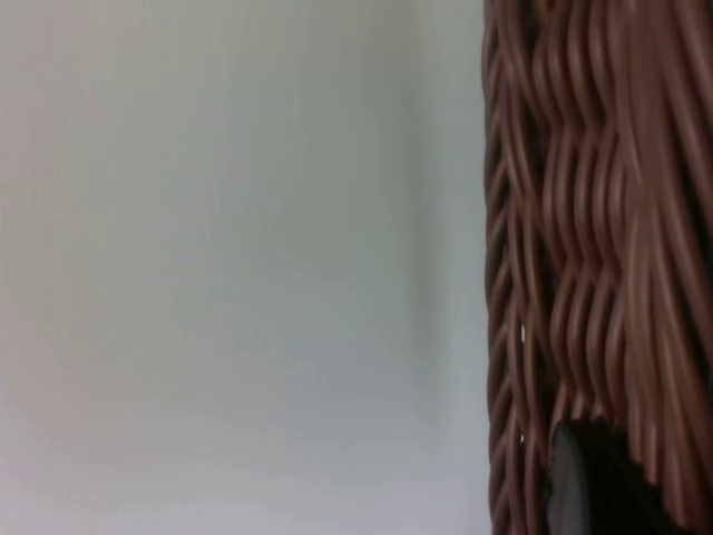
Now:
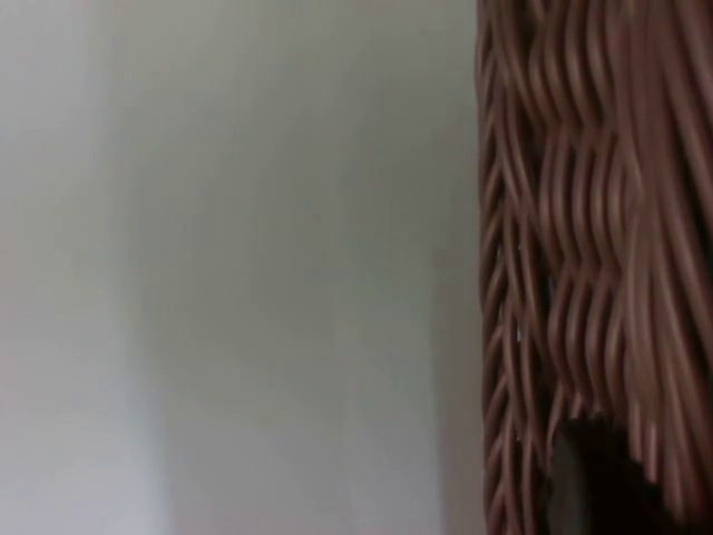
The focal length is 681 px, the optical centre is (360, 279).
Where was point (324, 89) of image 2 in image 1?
[278, 87]
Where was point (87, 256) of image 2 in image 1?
[142, 161]
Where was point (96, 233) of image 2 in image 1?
[148, 149]
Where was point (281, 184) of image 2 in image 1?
[249, 136]
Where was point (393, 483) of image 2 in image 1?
[308, 318]
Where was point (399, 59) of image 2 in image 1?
[325, 74]
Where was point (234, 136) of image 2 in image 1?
[224, 107]
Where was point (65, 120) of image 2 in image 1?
[136, 91]
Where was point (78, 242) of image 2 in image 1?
[138, 153]
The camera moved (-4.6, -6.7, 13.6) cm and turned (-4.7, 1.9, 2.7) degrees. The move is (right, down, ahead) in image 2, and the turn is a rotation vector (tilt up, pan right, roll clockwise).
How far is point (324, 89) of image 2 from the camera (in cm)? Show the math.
In image 1: (278, 87)
Lens distortion: small
Without the rotation = (278, 87) rotated by (4.7, -1.9, -2.7) degrees = (242, 29)
Disparity in x = 242 - 324 = -82 px
Pixels from centre = 242 - 360 = -118 px
Depth = (focal length · move right - pixels from centre · move ahead) / disparity = (681 · (-4.6) - (-118) · 13.6) / (-82) = (-3132.6 - (-1604.8)) / (-82) = -1527.8 / (-82) = 18.6 cm
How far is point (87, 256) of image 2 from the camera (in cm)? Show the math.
In image 1: (142, 161)
Lens distortion: small
Without the rotation = (142, 161) rotated by (4.7, -1.9, -2.7) degrees = (106, 112)
Disparity in y = 112 - 256 = -144 px
Pixels from centre = 112 - 279 = -167 px
Depth = (focal length · move down - pixels from centre · move ahead) / disparity = (681 · (-6.7) - (-167) · 13.6) / (-144) = (-4562.7 - (-2271.2)) / (-144) = -2291.5 / (-144) = 15.9 cm
